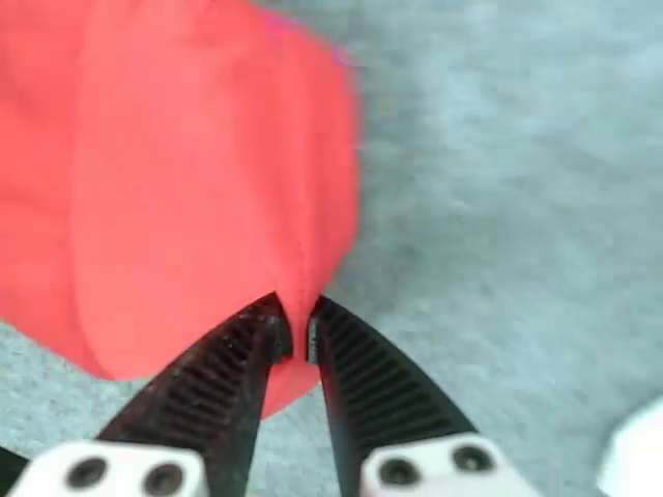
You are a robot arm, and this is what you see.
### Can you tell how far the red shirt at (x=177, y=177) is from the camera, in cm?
13.7

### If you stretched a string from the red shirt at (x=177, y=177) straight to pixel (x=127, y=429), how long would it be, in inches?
3.0

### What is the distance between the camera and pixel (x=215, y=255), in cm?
14.9

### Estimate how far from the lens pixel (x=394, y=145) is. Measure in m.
0.131

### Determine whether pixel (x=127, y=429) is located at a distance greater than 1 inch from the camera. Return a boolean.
true

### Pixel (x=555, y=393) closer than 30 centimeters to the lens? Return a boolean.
true

